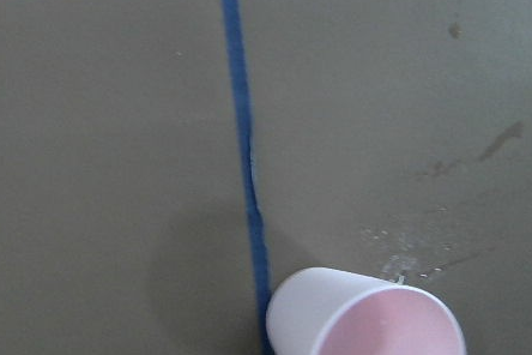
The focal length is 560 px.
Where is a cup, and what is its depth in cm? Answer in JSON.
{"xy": [369, 349], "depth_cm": 32.0}
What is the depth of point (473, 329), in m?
0.353
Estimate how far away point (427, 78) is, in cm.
34.4
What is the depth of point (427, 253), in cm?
34.4
